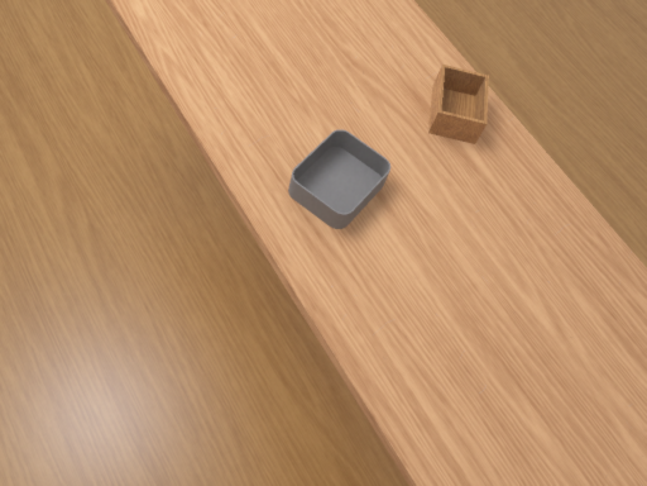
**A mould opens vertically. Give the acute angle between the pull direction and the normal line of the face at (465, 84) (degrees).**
~90 degrees

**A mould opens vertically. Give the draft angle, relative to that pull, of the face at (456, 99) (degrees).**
~89 degrees

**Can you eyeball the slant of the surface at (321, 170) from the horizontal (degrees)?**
~0 degrees

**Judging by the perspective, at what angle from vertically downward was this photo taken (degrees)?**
~31 degrees

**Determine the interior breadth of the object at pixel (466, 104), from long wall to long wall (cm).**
~8cm

